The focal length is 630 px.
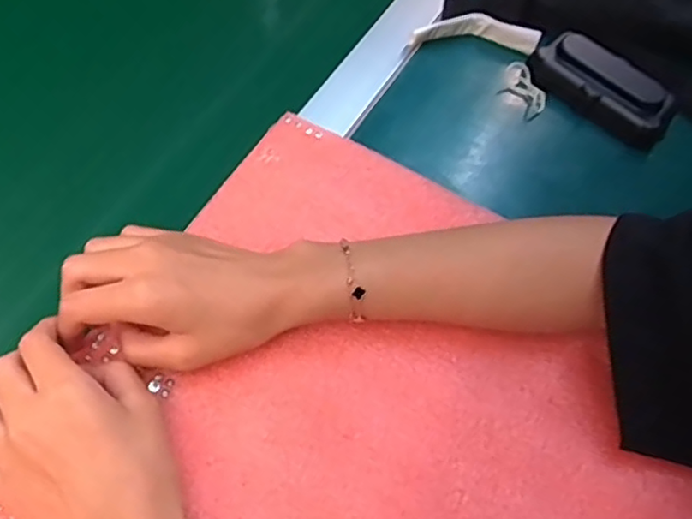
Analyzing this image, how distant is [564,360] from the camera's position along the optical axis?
37.0 centimetres

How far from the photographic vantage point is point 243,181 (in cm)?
40.2

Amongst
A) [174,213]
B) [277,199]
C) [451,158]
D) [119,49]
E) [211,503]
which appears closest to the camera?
[211,503]

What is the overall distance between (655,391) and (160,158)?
1.158 meters

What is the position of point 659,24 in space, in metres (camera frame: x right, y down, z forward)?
(0.230, -0.173, 0.478)

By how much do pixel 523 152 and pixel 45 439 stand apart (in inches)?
13.69

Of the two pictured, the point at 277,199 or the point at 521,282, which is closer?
the point at 521,282

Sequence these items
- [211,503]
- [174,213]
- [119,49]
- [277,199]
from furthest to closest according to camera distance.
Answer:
[174,213], [119,49], [277,199], [211,503]

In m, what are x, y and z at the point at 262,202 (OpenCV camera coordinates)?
(-0.053, -0.036, 0.398)

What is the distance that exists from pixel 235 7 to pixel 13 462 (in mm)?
1057

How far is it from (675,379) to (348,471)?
0.546ft

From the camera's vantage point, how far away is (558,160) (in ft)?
1.484

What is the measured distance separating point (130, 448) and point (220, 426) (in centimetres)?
5.6

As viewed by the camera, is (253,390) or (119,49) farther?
(119,49)

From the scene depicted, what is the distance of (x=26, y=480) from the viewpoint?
0.917 feet

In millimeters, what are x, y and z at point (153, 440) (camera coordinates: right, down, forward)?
(-91, 86, 294)

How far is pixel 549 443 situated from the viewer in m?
0.345

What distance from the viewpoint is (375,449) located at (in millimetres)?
333

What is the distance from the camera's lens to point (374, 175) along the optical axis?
0.414m

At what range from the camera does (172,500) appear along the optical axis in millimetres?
282

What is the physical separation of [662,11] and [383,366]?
34.5 cm

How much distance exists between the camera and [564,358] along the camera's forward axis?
37.1cm

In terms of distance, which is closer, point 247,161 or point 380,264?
point 380,264
